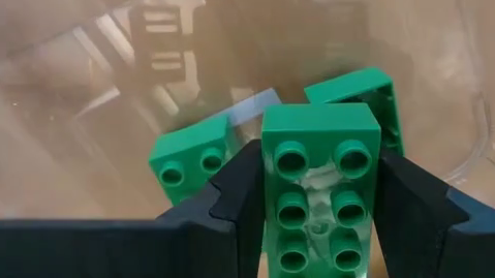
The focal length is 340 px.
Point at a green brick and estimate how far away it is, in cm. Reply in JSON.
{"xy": [194, 150], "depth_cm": 12.9}
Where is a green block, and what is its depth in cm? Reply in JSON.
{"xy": [320, 136], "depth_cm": 8.4}
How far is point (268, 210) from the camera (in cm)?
9.1
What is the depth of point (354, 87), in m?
0.13
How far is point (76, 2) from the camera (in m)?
0.13
